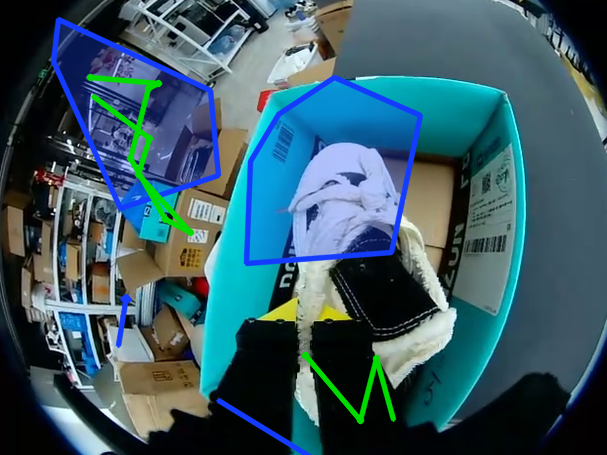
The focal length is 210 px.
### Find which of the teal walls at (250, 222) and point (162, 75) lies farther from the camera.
point (162, 75)

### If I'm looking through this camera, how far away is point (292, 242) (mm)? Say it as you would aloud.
two hundred forty-three millimetres

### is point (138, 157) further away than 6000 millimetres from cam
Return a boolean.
false

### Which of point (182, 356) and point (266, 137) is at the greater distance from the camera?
point (182, 356)

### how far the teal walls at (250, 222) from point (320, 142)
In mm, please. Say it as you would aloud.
one hundred forty-three millimetres

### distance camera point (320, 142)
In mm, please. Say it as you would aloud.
two hundred fifty-three millimetres

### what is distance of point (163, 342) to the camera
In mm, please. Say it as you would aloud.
nine hundred fifty-five millimetres

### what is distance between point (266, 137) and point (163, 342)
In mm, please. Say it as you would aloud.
one thousand four hundred thirty millimetres

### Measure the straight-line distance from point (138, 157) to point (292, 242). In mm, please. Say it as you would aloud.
three thousand eight hundred thirty-five millimetres

